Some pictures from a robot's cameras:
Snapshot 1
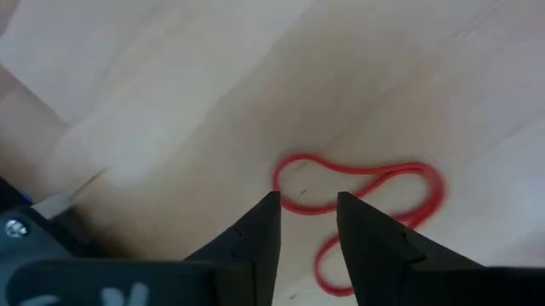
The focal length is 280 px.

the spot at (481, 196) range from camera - 0.125 meters
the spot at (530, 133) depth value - 0.114 meters
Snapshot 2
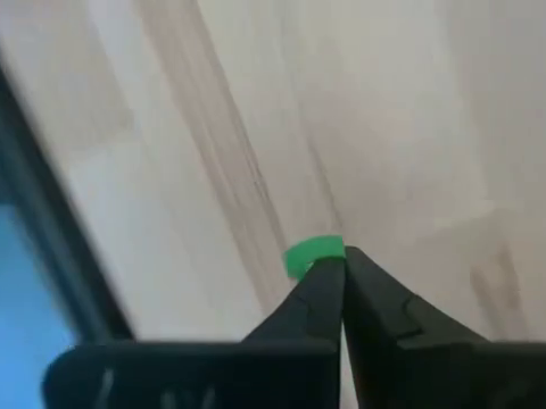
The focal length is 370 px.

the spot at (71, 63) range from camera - 0.166 meters
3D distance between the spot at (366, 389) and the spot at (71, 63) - 0.171 meters
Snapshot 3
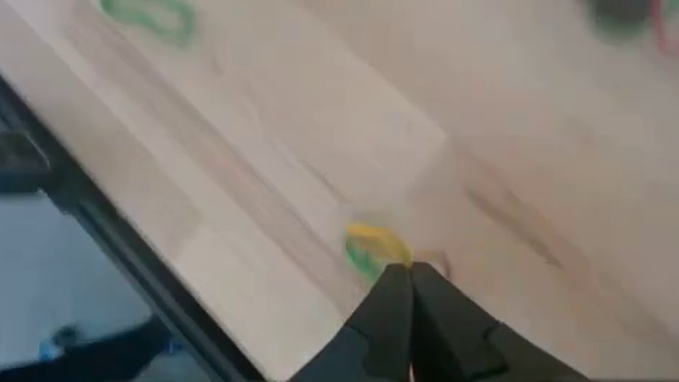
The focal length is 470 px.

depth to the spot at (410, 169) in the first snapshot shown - 0.125 meters
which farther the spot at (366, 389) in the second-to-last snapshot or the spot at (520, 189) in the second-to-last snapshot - the spot at (520, 189) in the second-to-last snapshot
